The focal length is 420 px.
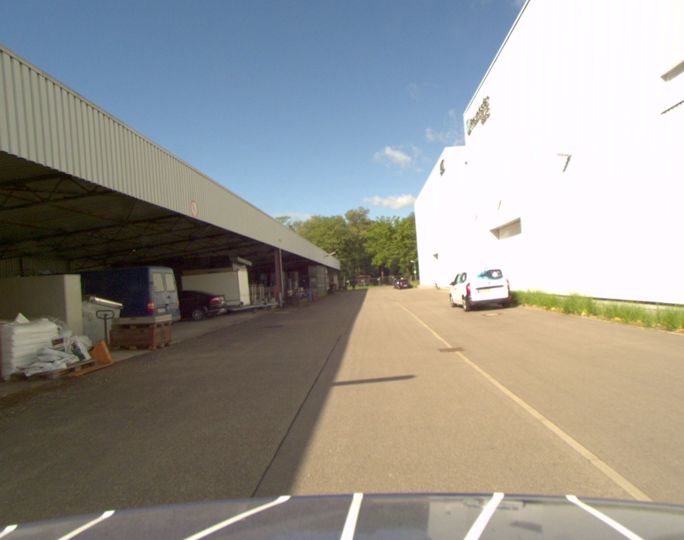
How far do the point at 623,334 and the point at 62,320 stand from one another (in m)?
13.1

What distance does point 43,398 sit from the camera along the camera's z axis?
22.3 feet

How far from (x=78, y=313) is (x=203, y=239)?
18.1 meters

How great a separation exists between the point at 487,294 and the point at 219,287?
13563mm

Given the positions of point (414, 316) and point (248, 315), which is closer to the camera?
point (414, 316)

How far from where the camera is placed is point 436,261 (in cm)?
5644

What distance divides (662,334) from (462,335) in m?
4.79

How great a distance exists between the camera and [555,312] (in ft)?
44.8

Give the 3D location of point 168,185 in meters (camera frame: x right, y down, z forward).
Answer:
(-5.06, -2.46, 12.54)

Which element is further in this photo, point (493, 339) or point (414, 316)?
point (414, 316)

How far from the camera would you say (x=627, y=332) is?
31.2 feet

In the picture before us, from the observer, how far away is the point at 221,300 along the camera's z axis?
781 inches

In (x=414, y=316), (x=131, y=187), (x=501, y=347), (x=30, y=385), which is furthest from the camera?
(x=414, y=316)

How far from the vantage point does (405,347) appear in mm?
10431

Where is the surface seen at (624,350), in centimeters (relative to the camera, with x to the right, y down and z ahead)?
(564, 161, 797)

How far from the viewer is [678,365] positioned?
646 centimetres

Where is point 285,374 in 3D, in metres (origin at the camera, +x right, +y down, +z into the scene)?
(-1.02, 1.95, 7.70)

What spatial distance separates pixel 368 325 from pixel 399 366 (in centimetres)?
736

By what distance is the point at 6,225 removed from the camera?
58.0ft

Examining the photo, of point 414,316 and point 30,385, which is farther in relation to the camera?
point 414,316

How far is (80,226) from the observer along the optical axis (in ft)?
66.0

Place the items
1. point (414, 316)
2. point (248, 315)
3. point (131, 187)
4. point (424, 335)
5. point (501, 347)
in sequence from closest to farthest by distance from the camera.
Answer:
point (501, 347), point (131, 187), point (424, 335), point (414, 316), point (248, 315)

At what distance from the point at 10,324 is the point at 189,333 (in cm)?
580
